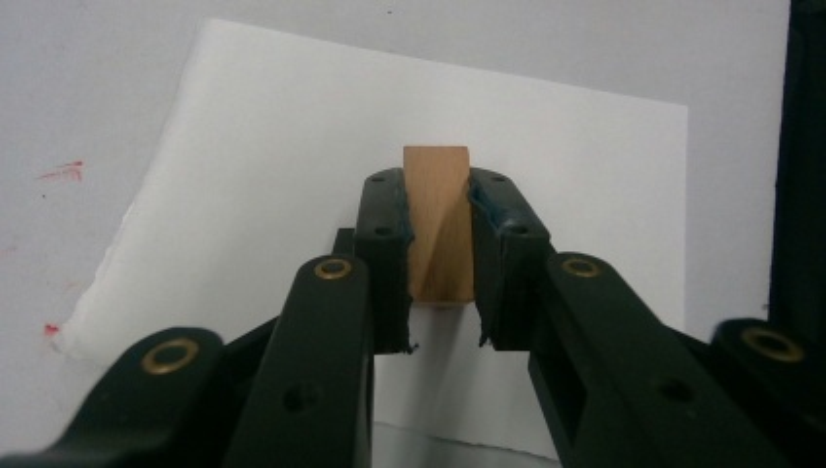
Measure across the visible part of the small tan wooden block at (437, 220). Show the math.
Real size ≈ 3.8 cm
Edges: (435, 148), (441, 303)
Size in pixels = sqrt((441 - 435)^2 + (303 - 148)^2) = 155 px
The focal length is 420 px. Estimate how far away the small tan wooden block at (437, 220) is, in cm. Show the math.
Distance from the camera = focal length * real size / size in pixels = 420 * 3.8 / 155 = 10.3 cm
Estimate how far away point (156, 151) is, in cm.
12.0
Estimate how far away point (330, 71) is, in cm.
12.6
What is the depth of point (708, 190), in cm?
12.2
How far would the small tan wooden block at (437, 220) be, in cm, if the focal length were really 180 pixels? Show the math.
Distance from the camera = focal length * real size / size in pixels = 180 * 3.8 / 155 = 4.4 cm
